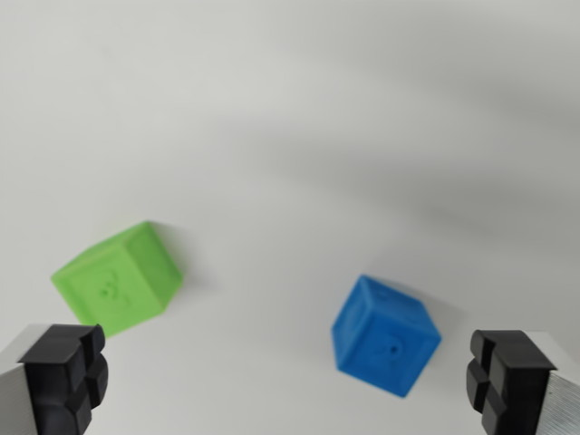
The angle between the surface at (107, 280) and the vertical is 87 deg.
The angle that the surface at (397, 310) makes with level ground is 89 deg.
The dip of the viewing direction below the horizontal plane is 74 deg.
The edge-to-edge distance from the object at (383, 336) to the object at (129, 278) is 12.0 centimetres.
